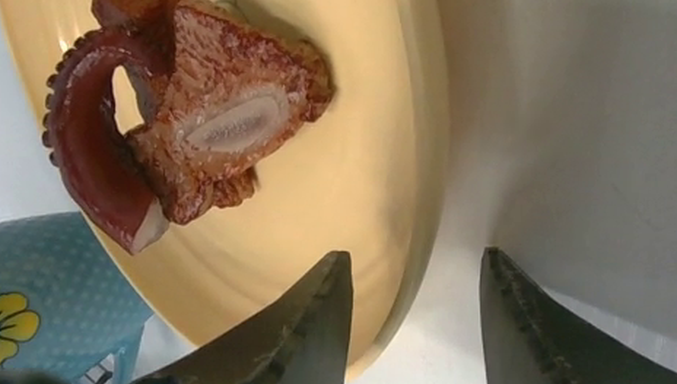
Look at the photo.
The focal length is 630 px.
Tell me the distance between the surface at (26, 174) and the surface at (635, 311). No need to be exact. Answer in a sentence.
The direct distance between the surface at (26, 174) and the surface at (635, 311) works out to 368 mm.

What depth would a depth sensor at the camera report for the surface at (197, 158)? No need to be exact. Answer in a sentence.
The camera sees the surface at (197, 158) at a depth of 180 mm.

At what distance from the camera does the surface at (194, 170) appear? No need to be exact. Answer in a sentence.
Judging by eye, the surface at (194, 170) is 182 mm from the camera.

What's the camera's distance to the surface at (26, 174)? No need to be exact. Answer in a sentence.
The range from the camera to the surface at (26, 174) is 397 mm.

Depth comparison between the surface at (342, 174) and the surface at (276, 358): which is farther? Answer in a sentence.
When the surface at (342, 174) and the surface at (276, 358) are compared by camera distance, the farther is the surface at (342, 174).

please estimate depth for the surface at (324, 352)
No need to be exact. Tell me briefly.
The surface at (324, 352) is at a depth of 98 mm.

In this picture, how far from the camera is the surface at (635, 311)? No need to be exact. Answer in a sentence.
The surface at (635, 311) lies at roughly 124 mm from the camera.

